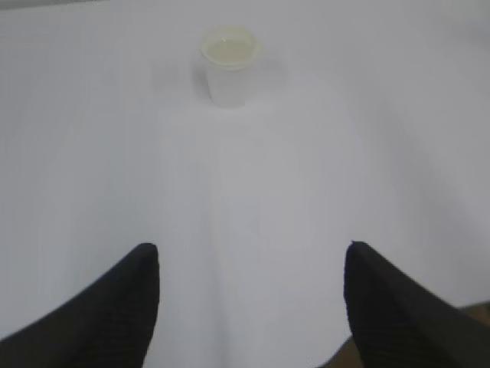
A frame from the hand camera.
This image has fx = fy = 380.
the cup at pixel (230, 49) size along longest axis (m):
0.10
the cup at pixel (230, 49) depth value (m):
0.46
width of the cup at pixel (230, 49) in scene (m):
0.06
